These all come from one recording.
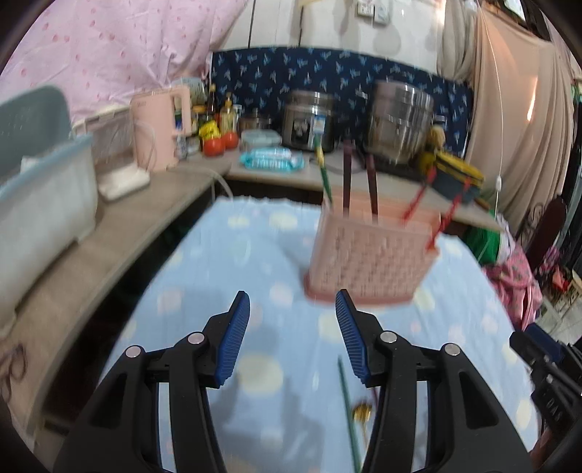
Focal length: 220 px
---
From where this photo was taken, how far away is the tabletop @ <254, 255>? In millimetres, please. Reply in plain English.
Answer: The tabletop @ <254, 255> sits 372 mm from the camera.
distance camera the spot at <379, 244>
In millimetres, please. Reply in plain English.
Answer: From the lens, the spot at <379, 244> is about 252 mm away.
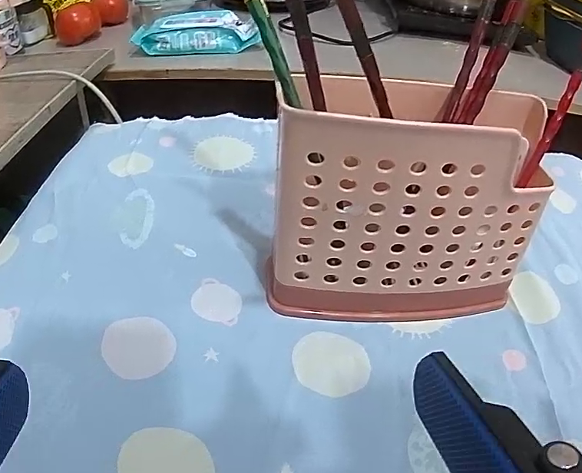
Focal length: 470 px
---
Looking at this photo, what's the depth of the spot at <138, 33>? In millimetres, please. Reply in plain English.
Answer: Seen from the camera, the spot at <138, 33> lies at a depth of 644 mm.
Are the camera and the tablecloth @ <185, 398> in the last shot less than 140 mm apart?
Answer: No.
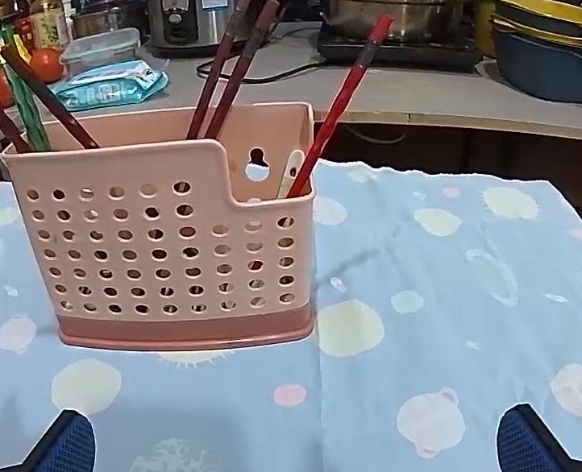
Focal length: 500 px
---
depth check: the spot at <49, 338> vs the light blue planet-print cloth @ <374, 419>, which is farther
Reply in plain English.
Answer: In this photo, of the spot at <49, 338> and the light blue planet-print cloth @ <374, 419>, the more distant one is the spot at <49, 338>.
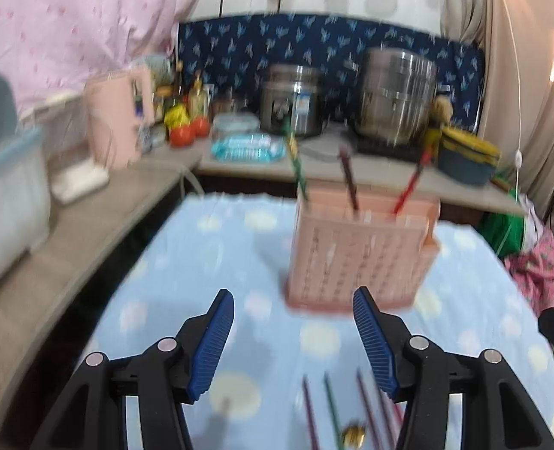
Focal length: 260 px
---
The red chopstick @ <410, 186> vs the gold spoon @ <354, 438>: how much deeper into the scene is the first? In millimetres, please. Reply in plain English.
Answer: Behind the gold spoon @ <354, 438>, at a greater camera distance, sits the red chopstick @ <410, 186>, by 114 mm.
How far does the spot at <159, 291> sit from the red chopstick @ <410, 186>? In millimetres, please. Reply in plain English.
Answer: The estimated distance from the spot at <159, 291> to the red chopstick @ <410, 186> is 349 mm.
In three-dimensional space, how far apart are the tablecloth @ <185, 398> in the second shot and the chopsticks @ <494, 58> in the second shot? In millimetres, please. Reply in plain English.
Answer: The vector from the tablecloth @ <185, 398> in the second shot to the chopsticks @ <494, 58> in the second shot has a length of 284 mm.
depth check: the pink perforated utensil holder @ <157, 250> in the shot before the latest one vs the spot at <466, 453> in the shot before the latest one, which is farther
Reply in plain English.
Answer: Between the pink perforated utensil holder @ <157, 250> in the shot before the latest one and the spot at <466, 453> in the shot before the latest one, the more distant from the lens is the pink perforated utensil holder @ <157, 250> in the shot before the latest one.
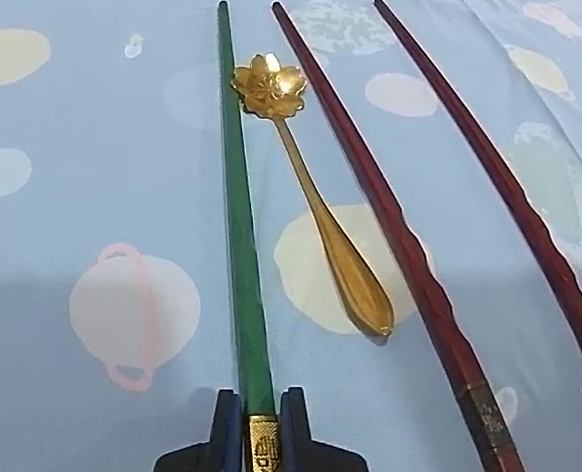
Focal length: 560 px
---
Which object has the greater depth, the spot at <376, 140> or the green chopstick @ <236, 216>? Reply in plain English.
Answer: Comparing how far the spot at <376, 140> and the green chopstick @ <236, 216> are from the camera, the farther is the spot at <376, 140>.
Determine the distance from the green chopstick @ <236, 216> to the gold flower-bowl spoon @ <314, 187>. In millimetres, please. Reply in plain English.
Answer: The distance of the green chopstick @ <236, 216> from the gold flower-bowl spoon @ <314, 187> is about 28 mm.
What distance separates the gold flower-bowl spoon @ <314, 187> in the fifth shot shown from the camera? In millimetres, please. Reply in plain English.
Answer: From the lens, the gold flower-bowl spoon @ <314, 187> in the fifth shot shown is about 177 mm away.
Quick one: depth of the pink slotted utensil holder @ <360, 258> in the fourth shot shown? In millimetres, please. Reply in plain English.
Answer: The pink slotted utensil holder @ <360, 258> in the fourth shot shown is at a depth of 272 mm.
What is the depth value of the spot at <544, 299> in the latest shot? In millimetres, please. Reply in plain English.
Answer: As far as I can tell, the spot at <544, 299> in the latest shot is 157 mm from the camera.
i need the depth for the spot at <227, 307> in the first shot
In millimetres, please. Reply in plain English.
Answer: From where the picture was taken, the spot at <227, 307> in the first shot is about 281 mm away.
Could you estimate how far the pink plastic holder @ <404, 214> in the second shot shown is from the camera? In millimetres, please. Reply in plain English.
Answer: Along the camera's viewing axis, the pink plastic holder @ <404, 214> in the second shot shown is 271 mm out.
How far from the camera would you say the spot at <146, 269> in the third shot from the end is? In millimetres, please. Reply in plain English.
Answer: From the lens, the spot at <146, 269> in the third shot from the end is about 295 mm away.
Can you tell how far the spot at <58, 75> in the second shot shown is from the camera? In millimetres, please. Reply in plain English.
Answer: The estimated depth of the spot at <58, 75> in the second shot shown from the camera is 515 mm.
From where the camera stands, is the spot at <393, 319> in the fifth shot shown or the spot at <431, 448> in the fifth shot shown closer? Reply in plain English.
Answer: Between the spot at <393, 319> in the fifth shot shown and the spot at <431, 448> in the fifth shot shown, the one that comes first in depth is the spot at <431, 448> in the fifth shot shown.
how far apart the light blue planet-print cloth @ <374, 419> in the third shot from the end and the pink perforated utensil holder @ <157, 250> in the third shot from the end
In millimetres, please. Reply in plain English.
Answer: The estimated distance from the pink perforated utensil holder @ <157, 250> in the third shot from the end to the light blue planet-print cloth @ <374, 419> in the third shot from the end is 163 mm.
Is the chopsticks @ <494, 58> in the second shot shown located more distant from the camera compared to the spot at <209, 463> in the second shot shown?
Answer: Yes.
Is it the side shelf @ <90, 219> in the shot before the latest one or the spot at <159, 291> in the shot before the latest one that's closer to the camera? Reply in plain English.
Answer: When the side shelf @ <90, 219> in the shot before the latest one and the spot at <159, 291> in the shot before the latest one are compared by distance to the camera, the closer is the spot at <159, 291> in the shot before the latest one.
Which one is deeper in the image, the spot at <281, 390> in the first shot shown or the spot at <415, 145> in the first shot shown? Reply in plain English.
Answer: In terms of distance to the camera, between the spot at <415, 145> in the first shot shown and the spot at <281, 390> in the first shot shown the larger belongs to the spot at <415, 145> in the first shot shown.
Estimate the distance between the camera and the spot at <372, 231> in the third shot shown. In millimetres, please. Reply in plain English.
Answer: The distance between the lens and the spot at <372, 231> in the third shot shown is 437 mm.
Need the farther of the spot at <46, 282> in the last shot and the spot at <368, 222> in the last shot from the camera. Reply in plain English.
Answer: Of the spot at <46, 282> in the last shot and the spot at <368, 222> in the last shot, the one with the larger depth is the spot at <368, 222> in the last shot.
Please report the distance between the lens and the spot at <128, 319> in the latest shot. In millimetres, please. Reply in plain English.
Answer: The scene depth at the spot at <128, 319> in the latest shot is 138 mm.
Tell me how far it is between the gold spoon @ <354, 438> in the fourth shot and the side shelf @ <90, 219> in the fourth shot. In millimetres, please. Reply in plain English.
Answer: In the real scene, the gold spoon @ <354, 438> in the fourth shot and the side shelf @ <90, 219> in the fourth shot are separated by 495 mm, point to point.
